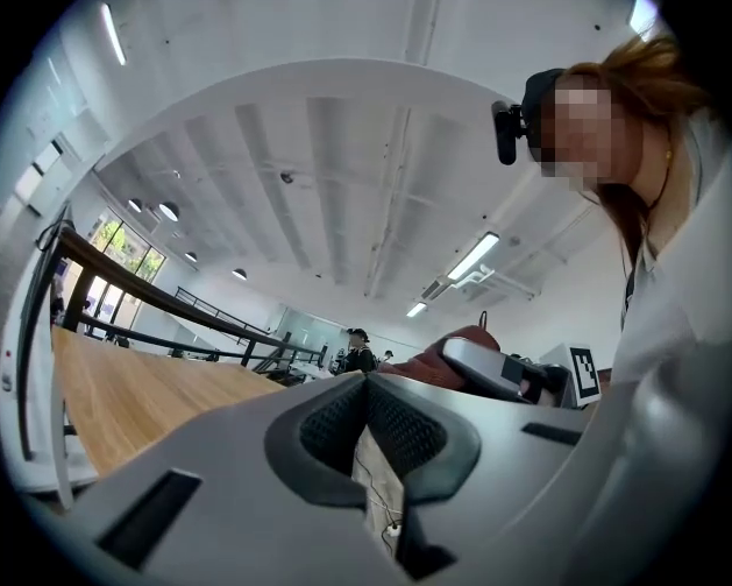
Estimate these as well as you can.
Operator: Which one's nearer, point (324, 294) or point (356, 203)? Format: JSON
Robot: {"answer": "point (356, 203)"}
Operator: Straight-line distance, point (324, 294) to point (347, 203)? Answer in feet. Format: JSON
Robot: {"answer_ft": 13.8}
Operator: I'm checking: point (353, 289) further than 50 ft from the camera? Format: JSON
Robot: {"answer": false}
